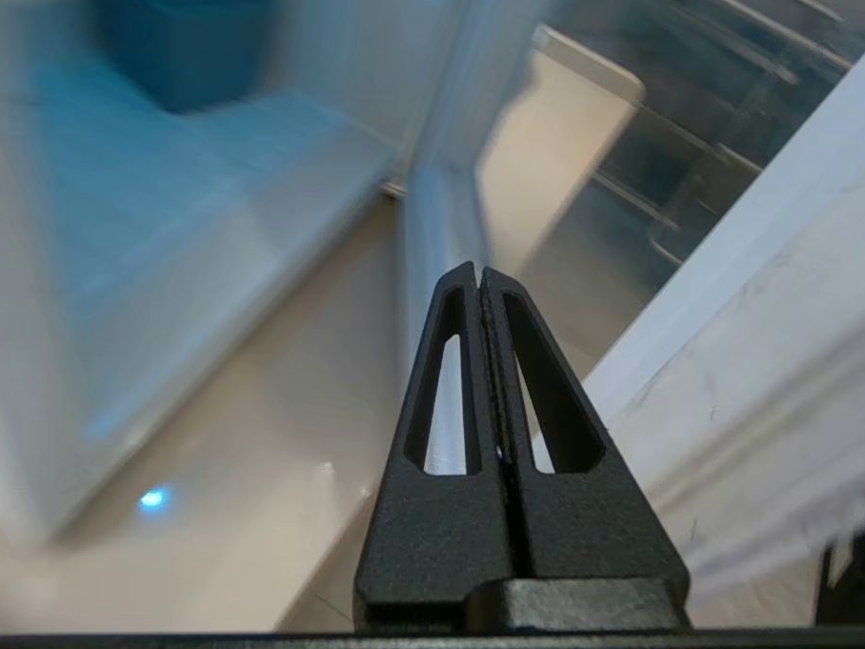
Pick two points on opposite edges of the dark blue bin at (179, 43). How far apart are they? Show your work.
True size ≈ 10.9 cm
Opposite edges: (98, 43), (268, 43)
Apparent size = 268 − 98 = 170 px
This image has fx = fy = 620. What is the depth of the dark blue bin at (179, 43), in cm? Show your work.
Depth = focal length × true size ÷ apparent size = 620 × 10.9 ÷ 170 = 39.8 cm
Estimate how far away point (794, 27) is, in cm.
138.5
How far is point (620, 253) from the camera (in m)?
1.941
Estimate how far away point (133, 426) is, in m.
0.296
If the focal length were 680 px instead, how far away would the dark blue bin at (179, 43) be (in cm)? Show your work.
Depth = focal length × true size ÷ apparent size = 680 × 10.9 ÷ 170 = 43.6 cm
